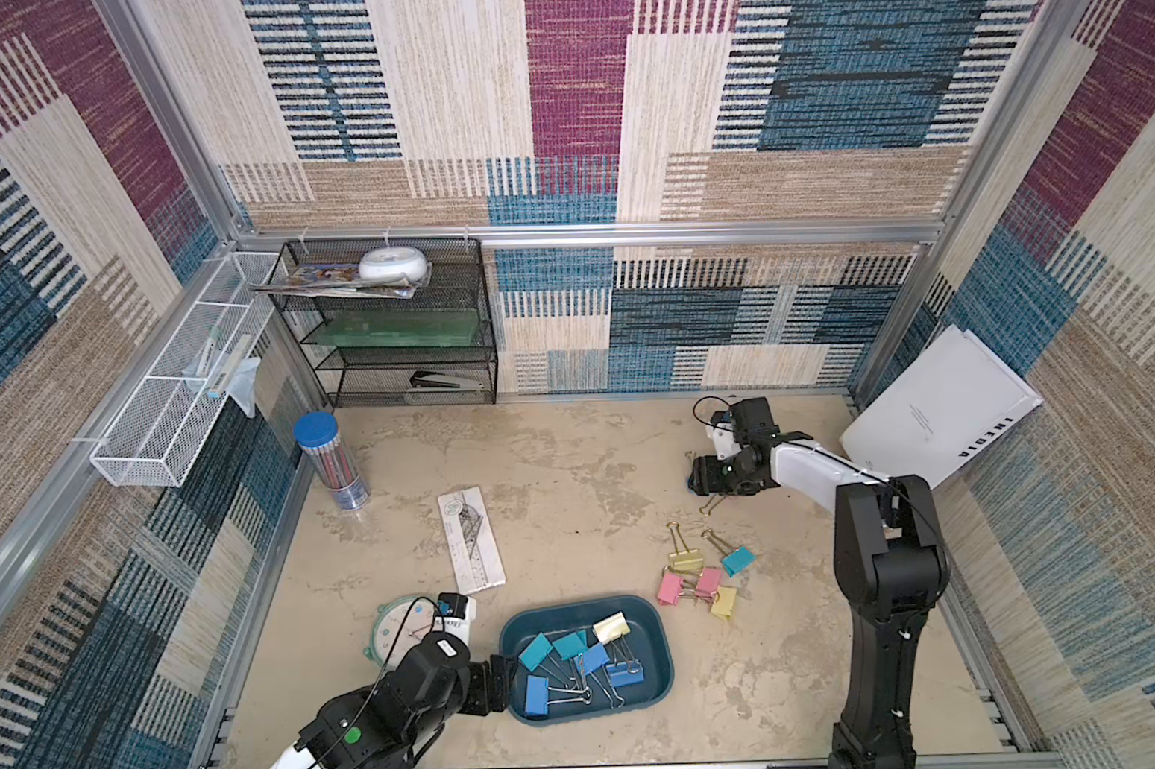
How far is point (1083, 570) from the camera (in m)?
0.74
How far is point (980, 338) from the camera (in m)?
0.90
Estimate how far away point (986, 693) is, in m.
0.86
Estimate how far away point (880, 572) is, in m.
0.57
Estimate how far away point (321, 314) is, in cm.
106.6
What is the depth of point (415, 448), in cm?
115.6
